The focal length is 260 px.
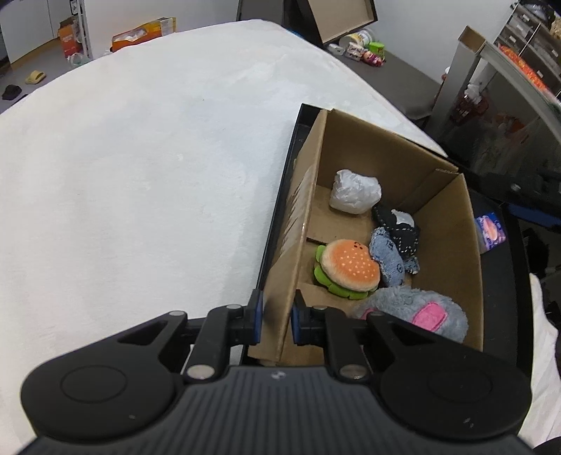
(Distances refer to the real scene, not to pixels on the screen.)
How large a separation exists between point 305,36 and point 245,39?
191 mm

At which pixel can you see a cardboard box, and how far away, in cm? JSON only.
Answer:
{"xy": [445, 242], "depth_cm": 20.5}

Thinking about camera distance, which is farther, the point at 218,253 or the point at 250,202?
the point at 250,202

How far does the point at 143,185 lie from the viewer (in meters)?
0.24

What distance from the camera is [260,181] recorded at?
26.5cm

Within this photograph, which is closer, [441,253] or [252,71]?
[441,253]

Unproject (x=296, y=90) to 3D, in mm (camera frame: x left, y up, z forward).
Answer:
(-30, 221, 360)

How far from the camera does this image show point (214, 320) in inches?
3.57

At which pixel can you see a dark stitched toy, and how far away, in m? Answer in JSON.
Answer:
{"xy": [400, 228], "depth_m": 0.232}

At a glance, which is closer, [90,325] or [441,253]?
[90,325]

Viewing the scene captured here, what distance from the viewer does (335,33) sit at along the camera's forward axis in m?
0.54

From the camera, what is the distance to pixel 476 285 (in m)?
0.15

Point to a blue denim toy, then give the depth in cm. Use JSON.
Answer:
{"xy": [389, 261], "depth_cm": 21.2}

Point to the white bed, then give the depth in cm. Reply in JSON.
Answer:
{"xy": [140, 175], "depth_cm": 24.5}

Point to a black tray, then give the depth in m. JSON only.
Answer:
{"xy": [498, 280], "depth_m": 0.272}

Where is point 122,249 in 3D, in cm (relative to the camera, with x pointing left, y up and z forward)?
(13.9, -1.4, 20.7)

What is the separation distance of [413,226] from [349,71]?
0.35 meters

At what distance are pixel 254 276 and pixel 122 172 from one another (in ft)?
0.60

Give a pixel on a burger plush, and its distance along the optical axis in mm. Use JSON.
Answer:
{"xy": [349, 268], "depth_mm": 199}

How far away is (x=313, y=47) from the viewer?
0.45 metres

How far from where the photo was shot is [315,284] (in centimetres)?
21.7

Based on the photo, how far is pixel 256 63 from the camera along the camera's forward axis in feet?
1.26

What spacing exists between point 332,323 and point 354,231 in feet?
0.56
